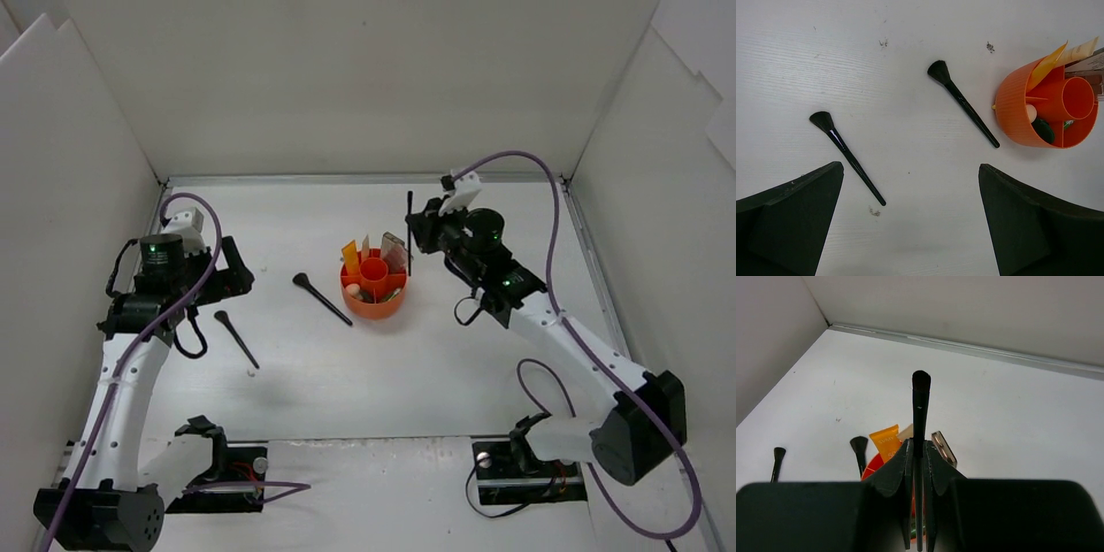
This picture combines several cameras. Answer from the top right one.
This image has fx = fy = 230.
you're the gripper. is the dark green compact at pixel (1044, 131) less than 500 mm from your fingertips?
yes
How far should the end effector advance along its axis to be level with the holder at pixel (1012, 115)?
About 6.8 in, forward only.
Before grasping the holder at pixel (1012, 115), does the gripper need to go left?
no
